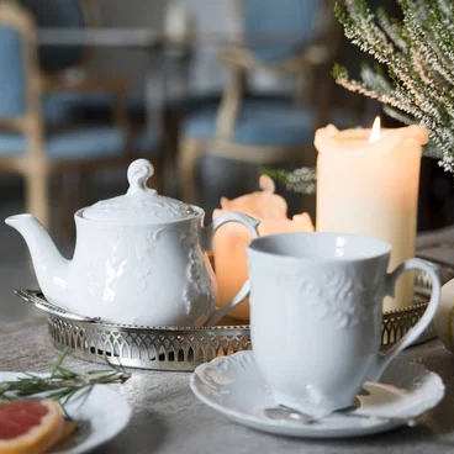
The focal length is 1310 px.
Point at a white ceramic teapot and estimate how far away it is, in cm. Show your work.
Position in the image: (135, 258)
Edges: (31, 251), (248, 285)
Size in pixels = √((248 - 31)² + (285 - 251)²) = 220 px
Physical size ≈ 15.9 cm
Distance from the camera = focal length × physical size / size in pixels = 1310 × 15.9 / 220 = 94.7 cm
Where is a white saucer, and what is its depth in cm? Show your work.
Position in the image: (254, 396)
Edges: (195, 394), (439, 401)
Size in pixels = √((439 - 195)² + (401 - 394)²) = 244 px
Physical size ≈ 16.2 cm
Distance from the camera = focal length × physical size / size in pixels = 1310 × 16.2 / 244 = 87.0 cm
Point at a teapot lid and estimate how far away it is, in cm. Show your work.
Position in the image: (138, 201)
Edges: (83, 210), (190, 205)
Size in pixels = √((190 - 83)² + (210 - 205)²) = 107 px
Physical size ≈ 7.8 cm
Distance from the camera = focal length × physical size / size in pixels = 1310 × 7.8 / 107 = 95.5 cm
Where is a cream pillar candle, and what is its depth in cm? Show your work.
Position in the image: (371, 189)
Edges: (354, 130), (406, 305)
Size in pixels = √((406 - 354)² + (305 - 130)²) = 183 px
Physical size ≈ 13.8 cm
Distance from the camera = focal length × physical size / size in pixels = 1310 × 13.8 / 183 = 98.8 cm
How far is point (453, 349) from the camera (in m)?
0.96
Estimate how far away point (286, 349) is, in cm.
82.4
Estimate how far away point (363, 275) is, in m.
0.81
